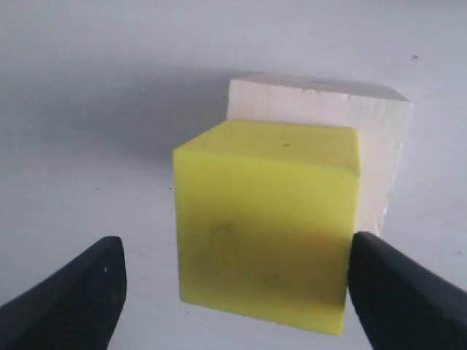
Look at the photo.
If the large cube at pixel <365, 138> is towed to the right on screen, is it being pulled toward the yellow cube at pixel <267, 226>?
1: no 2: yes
1
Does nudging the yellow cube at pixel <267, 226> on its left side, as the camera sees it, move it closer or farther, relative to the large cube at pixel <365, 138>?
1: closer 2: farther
1
